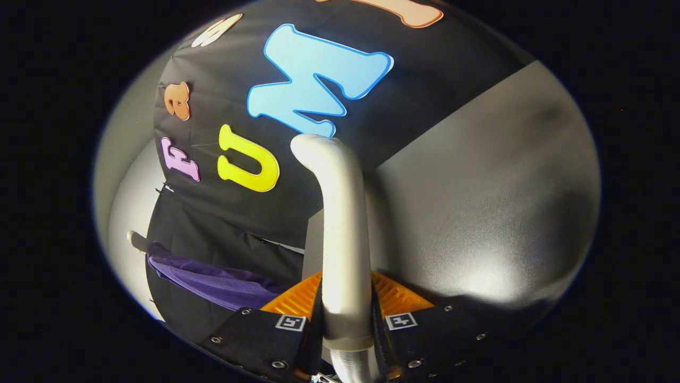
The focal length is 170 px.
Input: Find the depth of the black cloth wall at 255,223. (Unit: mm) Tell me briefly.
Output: Around 921 mm.
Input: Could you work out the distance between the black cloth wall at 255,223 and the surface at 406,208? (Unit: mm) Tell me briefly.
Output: approx 975 mm
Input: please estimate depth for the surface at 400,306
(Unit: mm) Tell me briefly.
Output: I'd estimate 84 mm.
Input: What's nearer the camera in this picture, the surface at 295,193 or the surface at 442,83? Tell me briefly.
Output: The surface at 442,83 is the nearer one.
